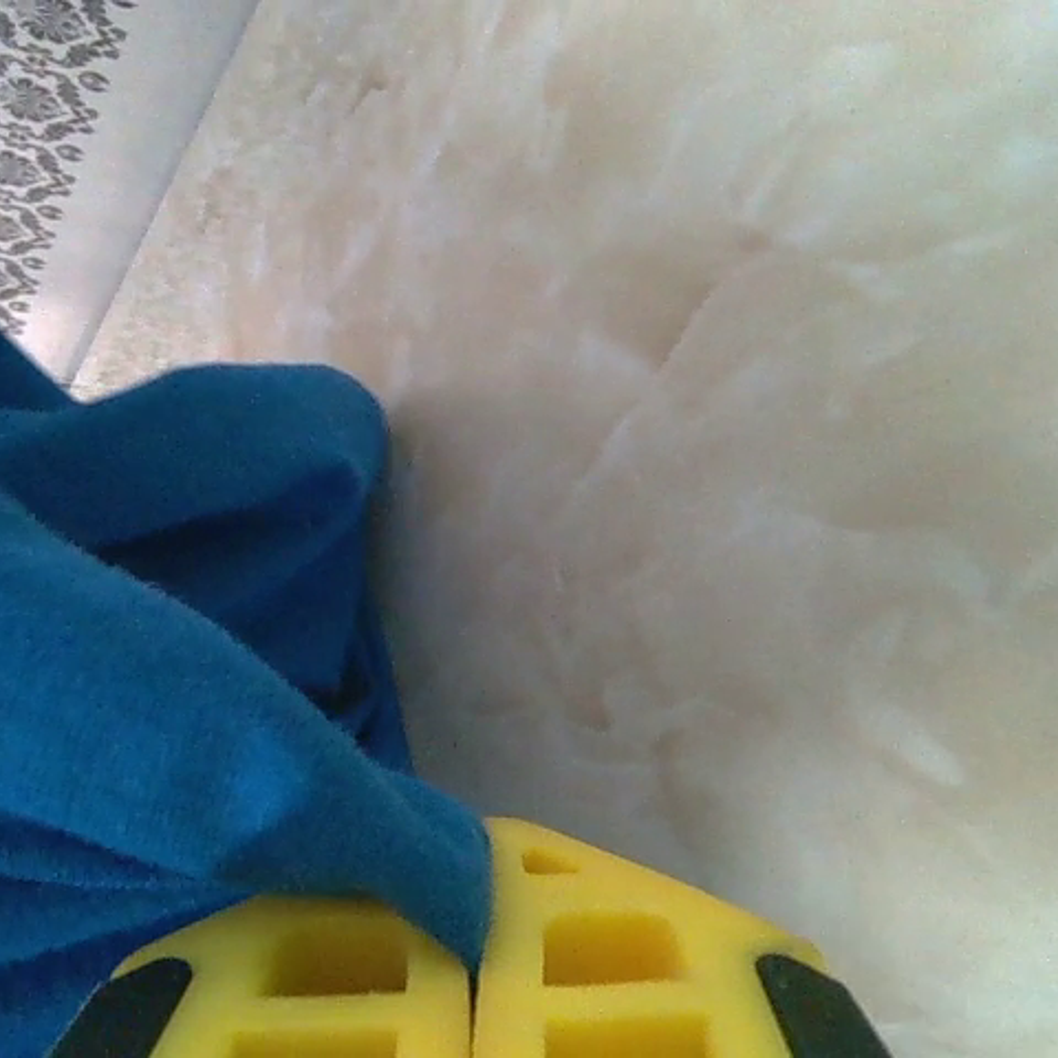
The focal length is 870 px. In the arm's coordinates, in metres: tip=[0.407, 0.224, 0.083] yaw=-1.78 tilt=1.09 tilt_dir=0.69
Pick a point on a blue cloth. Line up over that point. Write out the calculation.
Blue cloth: pixel (73, 693)
Spot straight below the gripper: (464, 865)
Gap right in the image ~ 0.015 m (measured parallel to the ground, though from here the point appears left of the landing spot)
Gap up in the image ~ 0.020 m
Image right, in the arm's axes = (cos(yaw), sin(yaw)) = (cos(-1.78), sin(-1.78)) = (-0.208, -0.978)
Image up, in the arm's axes = (-sin(yaw), cos(yaw)) = (0.978, -0.208)
Move = gap right * image right + gap up * image up = 0.015 * (-0.208, -0.978) + 0.020 * (0.978, -0.208) = (0.016, -0.019) m
Goal = tip + move = (0.407, 0.224) + (0.016, -0.019) = (0.423, 0.205) m
Length of the move = sqrt(0.016**2 + (-0.019)**2) = 0.025 m
Lined up to begin with (within 0.02 m)? 0.025 >= 0.02, so no
